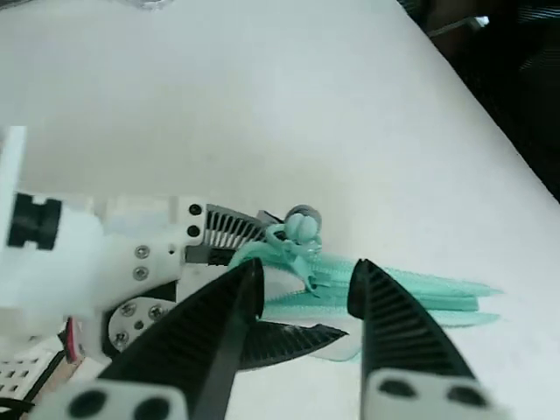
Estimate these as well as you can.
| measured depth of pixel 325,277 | 16.9 centimeters |
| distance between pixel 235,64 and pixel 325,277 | 30.5 centimeters |
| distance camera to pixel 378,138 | 41.8 centimeters |
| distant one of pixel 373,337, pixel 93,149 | pixel 93,149 |
